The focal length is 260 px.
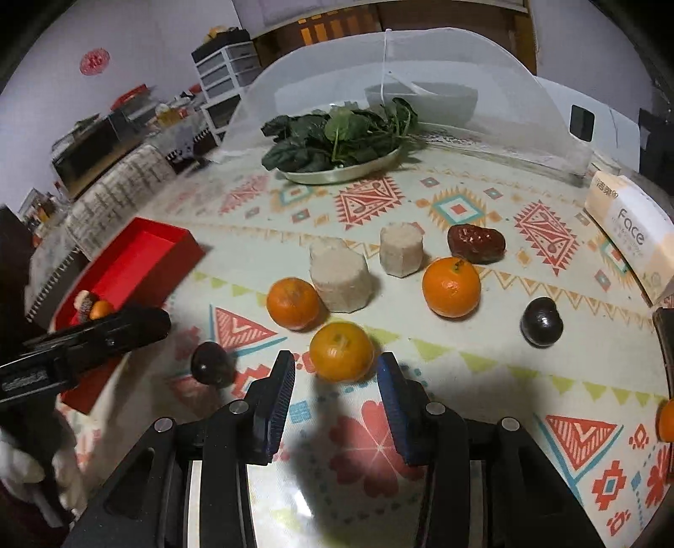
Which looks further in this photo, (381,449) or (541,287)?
(541,287)

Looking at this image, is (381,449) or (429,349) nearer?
(381,449)

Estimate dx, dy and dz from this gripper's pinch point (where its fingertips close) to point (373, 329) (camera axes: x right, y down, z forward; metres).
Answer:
(0.023, -0.012, 0.028)

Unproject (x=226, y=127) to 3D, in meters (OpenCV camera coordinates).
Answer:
(-0.668, -1.014, 1.277)

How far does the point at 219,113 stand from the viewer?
1.208 meters

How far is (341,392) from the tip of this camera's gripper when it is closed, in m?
0.022

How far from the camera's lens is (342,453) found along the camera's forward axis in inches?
4.51

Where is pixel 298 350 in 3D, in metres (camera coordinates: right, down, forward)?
(-0.022, 0.038, 0.159)

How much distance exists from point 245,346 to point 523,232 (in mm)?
244

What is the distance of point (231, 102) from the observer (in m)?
1.116

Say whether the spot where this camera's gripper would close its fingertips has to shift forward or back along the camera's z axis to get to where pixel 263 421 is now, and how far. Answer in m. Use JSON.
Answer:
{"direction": "back", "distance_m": 0.058}

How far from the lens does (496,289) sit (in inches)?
5.99

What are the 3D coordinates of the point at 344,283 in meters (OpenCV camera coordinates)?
(0.007, -0.004, 0.148)

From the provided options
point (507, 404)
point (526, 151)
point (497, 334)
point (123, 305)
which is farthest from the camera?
point (526, 151)

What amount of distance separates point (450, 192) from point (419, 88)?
0.268 meters

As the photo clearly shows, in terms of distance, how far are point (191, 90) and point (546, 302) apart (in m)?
2.172

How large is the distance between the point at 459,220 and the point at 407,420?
0.187 meters

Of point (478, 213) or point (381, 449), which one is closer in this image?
point (381, 449)

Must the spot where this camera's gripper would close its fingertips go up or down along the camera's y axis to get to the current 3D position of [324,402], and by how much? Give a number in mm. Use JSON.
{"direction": "down", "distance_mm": 25}

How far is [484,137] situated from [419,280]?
10.00 inches

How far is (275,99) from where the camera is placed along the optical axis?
409 millimetres

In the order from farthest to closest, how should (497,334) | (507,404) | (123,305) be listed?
(123,305) → (497,334) → (507,404)

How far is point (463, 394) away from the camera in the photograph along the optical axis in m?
0.118

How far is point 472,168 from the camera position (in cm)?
25.3

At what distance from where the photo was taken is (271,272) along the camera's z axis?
0.688 ft

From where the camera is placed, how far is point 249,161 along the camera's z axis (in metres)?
0.422

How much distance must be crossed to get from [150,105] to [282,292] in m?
1.946
